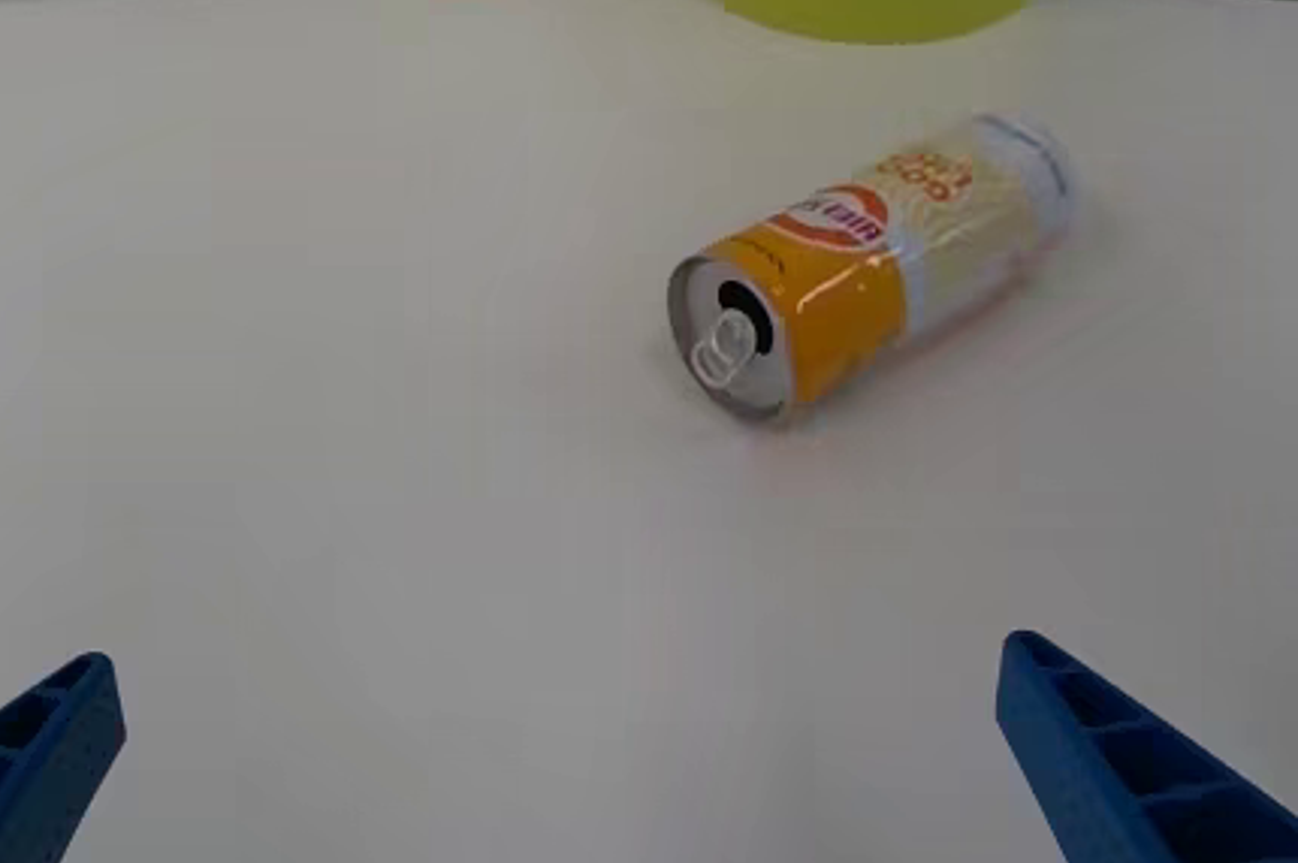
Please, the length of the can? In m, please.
0.137 meters.
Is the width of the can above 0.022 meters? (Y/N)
Y.
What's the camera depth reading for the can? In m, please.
0.330 meters.
